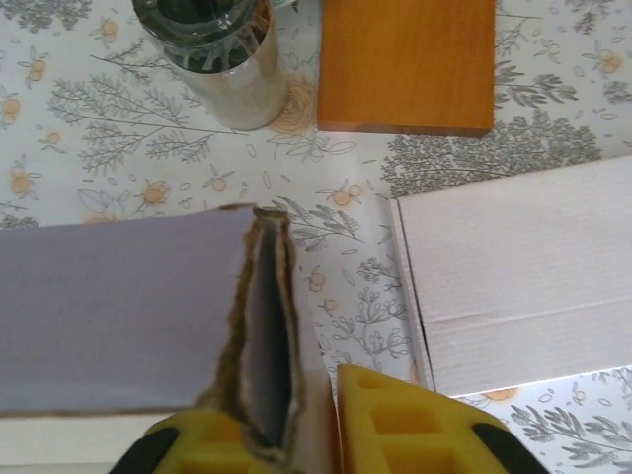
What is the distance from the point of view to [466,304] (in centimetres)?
23.9

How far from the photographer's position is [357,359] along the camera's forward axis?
270 mm

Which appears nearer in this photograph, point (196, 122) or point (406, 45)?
point (406, 45)

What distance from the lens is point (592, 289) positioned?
0.24 meters

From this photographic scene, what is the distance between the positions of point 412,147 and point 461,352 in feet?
0.47

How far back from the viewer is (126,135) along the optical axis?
0.939 ft

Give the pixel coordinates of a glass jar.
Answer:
[212, 59]

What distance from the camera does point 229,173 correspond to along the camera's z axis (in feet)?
0.92

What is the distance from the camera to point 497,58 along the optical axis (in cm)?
28.0

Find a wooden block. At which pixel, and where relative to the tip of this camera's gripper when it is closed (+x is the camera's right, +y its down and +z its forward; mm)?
(405, 64), offset (58, -154, 171)

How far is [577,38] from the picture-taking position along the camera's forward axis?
279mm

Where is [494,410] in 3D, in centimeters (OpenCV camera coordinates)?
(12.1, 12.0, 26.4)

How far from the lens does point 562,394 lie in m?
0.26

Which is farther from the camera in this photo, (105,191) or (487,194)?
(105,191)

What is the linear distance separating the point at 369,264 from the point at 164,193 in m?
0.16

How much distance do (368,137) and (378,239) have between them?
74 mm

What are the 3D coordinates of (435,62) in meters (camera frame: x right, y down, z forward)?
(0.080, -0.120, 0.263)

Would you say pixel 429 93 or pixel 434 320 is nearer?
pixel 434 320

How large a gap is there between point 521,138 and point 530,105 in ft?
0.09
